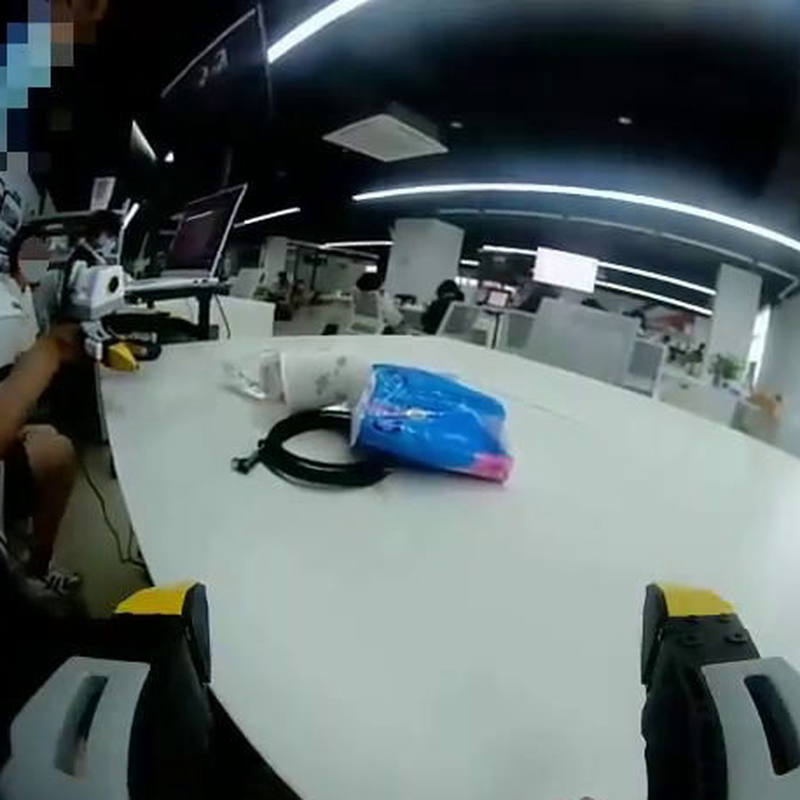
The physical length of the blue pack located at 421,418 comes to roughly 5.0 in.
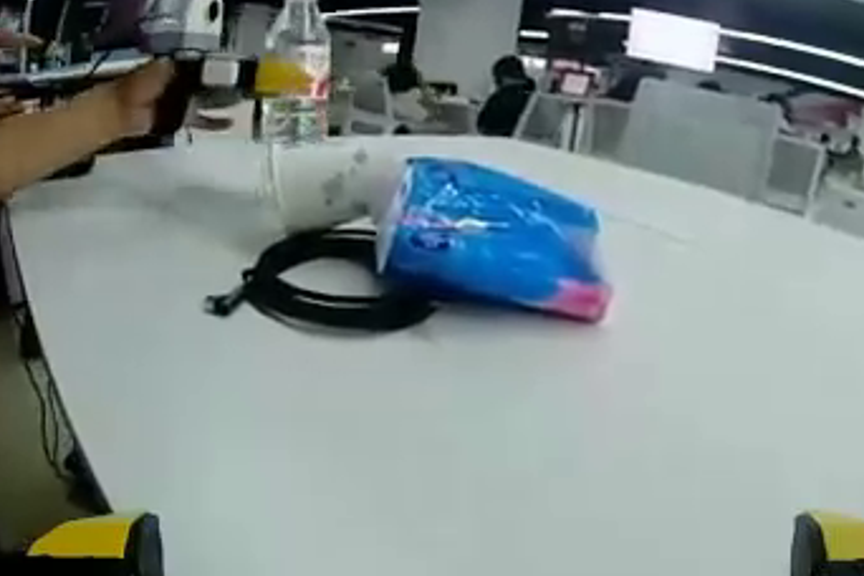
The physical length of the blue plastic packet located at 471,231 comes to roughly 5.0 in.
